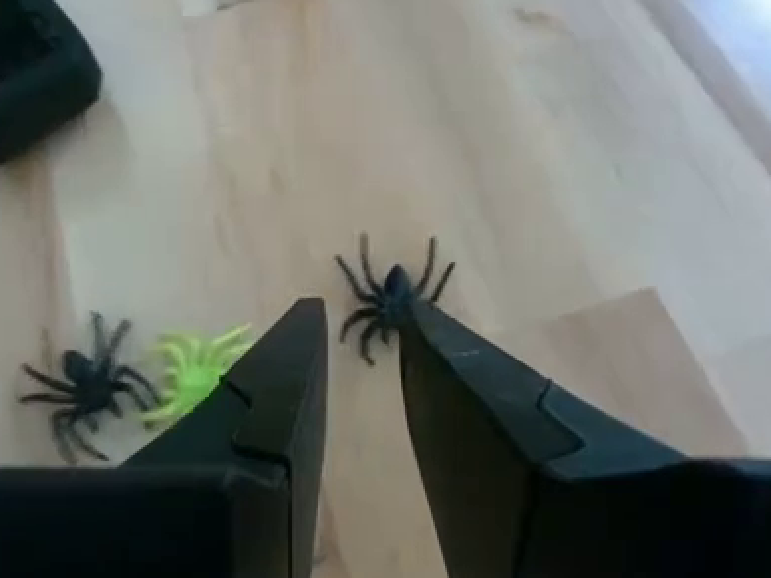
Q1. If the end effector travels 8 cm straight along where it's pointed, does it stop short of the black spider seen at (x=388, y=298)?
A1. nope

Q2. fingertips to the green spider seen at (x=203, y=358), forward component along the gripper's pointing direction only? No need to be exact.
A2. around 3 cm

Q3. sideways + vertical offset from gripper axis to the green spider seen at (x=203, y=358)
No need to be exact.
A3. left: 4 cm and down: 2 cm

